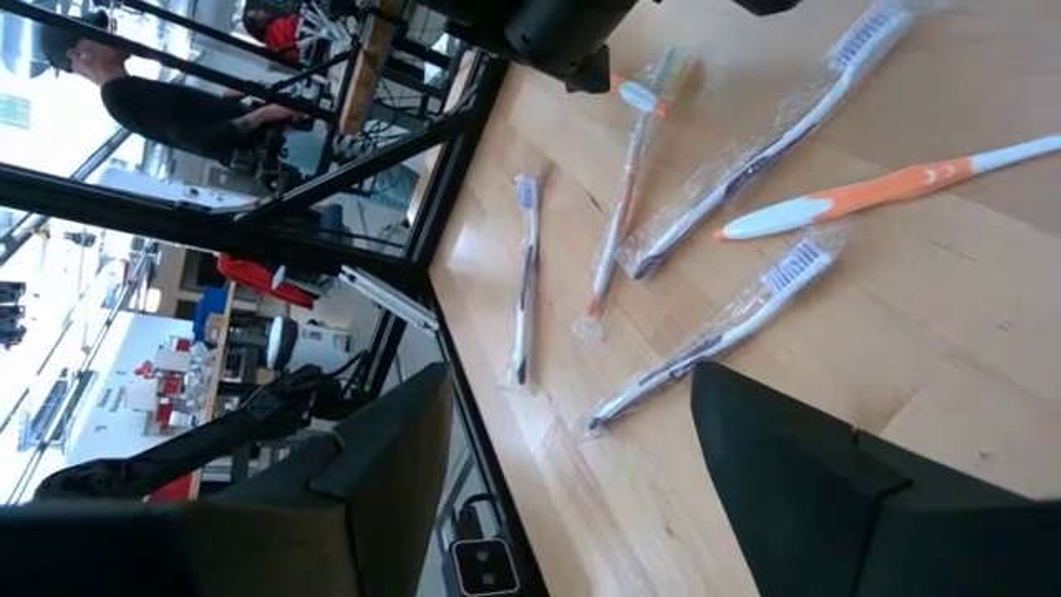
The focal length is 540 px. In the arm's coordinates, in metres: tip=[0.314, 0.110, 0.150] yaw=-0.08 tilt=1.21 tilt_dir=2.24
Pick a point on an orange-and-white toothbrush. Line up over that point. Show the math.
Orange-and-white toothbrush: pixel (912, 183)
Where the gripper would land: (971, 439)
Gap right in the image ≈ 0.008 m (measured parallel to the ground, though from here the point appears left of the landing spot)
Gap up in the image ≈ 0.098 m
Image right, in the arm's axes = (cos(yaw), sin(yaw)) = (cos(-0.08), sin(-0.08)) = (0.997, -0.080)
Image up, in the arm's axes = (-sin(yaw), cos(yaw)) = (0.080, 0.997)
Move = gap right × image right + gap up × image up = 0.008 × (0.997, -0.080) + 0.098 × (0.080, 0.997) = (0.016, 0.097) m
Goal = tip + move = (0.314, 0.110) + (0.016, 0.097) = (0.330, 0.207) m
Length of the move = √(0.016² + 0.097²) = 0.098 m
Lined up before the move (within 0.02 m)? 0.098 ≥ 0.02, so no
